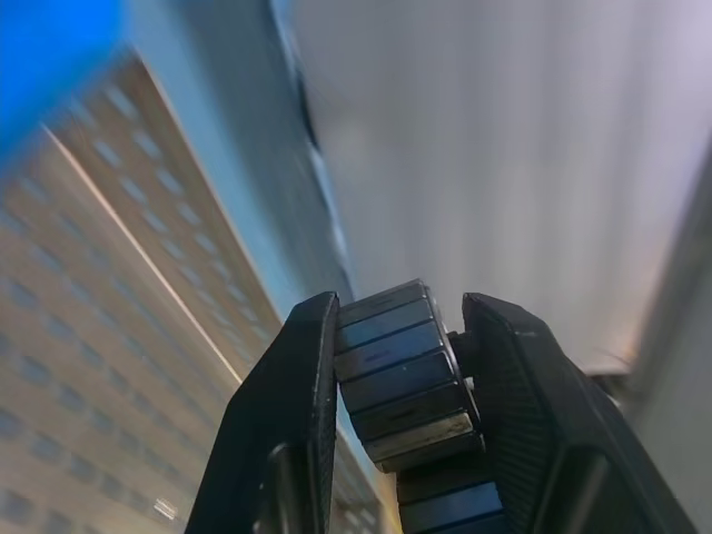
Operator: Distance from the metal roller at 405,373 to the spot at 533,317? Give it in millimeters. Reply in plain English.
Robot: The segment joining the spot at 533,317 and the metal roller at 405,373 has a length of 29 mm.
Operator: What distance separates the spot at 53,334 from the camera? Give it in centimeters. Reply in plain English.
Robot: Relative to the camera, the spot at 53,334 sits at a depth of 13 cm.
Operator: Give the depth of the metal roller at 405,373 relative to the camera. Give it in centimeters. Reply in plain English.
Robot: Along the camera's viewing axis, the metal roller at 405,373 is 9 cm out.
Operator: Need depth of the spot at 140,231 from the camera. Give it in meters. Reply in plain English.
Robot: In this image, the depth of the spot at 140,231 is roughly 0.17 m.
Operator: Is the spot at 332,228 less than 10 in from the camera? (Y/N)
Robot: N
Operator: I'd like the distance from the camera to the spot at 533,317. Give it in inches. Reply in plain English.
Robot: The camera is separated from the spot at 533,317 by 3 in.
